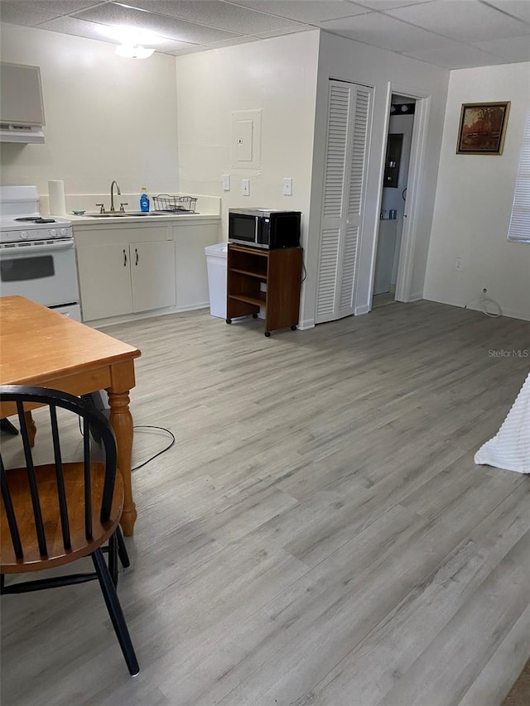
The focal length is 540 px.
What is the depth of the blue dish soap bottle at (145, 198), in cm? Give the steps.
Opposite edges: (144, 187), (144, 213)
Real size ≈ 25.1 cm
Apparent size = 213 - 187 = 26 px
Depth = focal length * real size / apparent size = 540 * 25.1 / 26 = 521.3 cm
